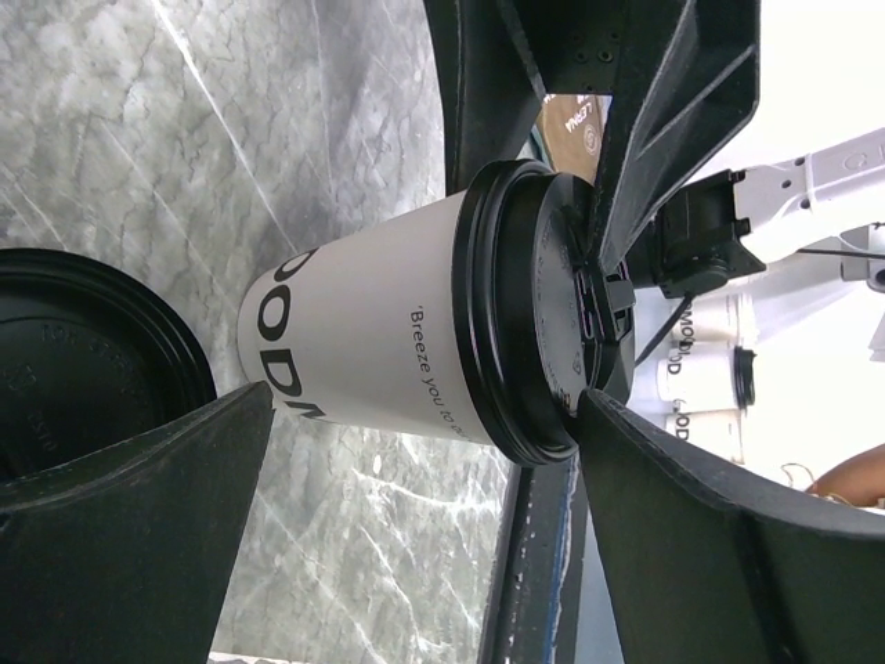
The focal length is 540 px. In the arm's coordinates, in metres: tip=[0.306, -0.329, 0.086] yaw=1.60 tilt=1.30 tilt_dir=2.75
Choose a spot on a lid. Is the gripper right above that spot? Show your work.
Lid: pixel (530, 352)
Where the gripper would land: (419, 399)
Gap right in the image ≈ -0.005 m (measured parallel to the ground, though from here the point appears right of the landing spot)
Gap up in the image ≈ 0.010 m
Image right, in the arm's axes = (cos(yaw), sin(yaw)) = (cos(1.60), sin(1.60)) = (-0.029, 1.000)
Image up, in the arm's axes = (-sin(yaw), cos(yaw)) = (-1.000, -0.029)
Move = gap right * image right + gap up * image up = -0.005 * (-0.029, 1.000) + 0.010 * (-1.000, -0.029) = (-0.010, -0.005) m
New position = tip + move = (0.306, -0.329) + (-0.010, -0.005) = (0.296, -0.334) m
Length of the move = sqrt((-0.010)^2 + (-0.005)^2) = 0.011 m
Lined up (within 0.02 m)? 0.011 < 0.02, so yes
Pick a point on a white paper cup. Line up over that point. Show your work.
White paper cup: pixel (392, 328)
Where the gripper would land: (419, 399)
Gap right in the image ≈ -0.010 m
Gap up in the image ≈ 0.018 m
Image right, in the arm's axes = (cos(yaw), sin(yaw)) = (cos(1.60), sin(1.60)) = (-0.029, 1.000)
Image up, in the arm's axes = (-sin(yaw), cos(yaw)) = (-1.000, -0.029)
Move = gap right * image right + gap up * image up = -0.010 * (-0.029, 1.000) + 0.018 * (-1.000, -0.029) = (-0.018, -0.011) m
New position = tip + move = (0.306, -0.329) + (-0.018, -0.011) = (0.288, -0.340) m
Length of the move = sqrt((-0.018)^2 + (-0.011)^2) = 0.021 m
Lined up to begin with (within 0.02 m)? 0.021 >= 0.02, so no
